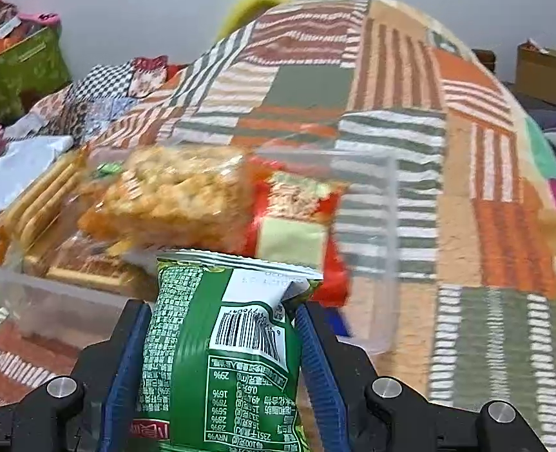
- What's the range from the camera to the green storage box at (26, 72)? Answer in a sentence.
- The estimated depth of the green storage box at (26, 72) from the camera is 133.4 centimetres.
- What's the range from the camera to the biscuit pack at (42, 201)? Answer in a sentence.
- The estimated depth of the biscuit pack at (42, 201) from the camera is 23.0 centimetres.
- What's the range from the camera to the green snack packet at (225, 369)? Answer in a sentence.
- The estimated depth of the green snack packet at (225, 369) from the camera is 9.2 centimetres.
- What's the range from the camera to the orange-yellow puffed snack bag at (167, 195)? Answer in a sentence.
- The estimated depth of the orange-yellow puffed snack bag at (167, 195) from the camera is 18.2 centimetres.
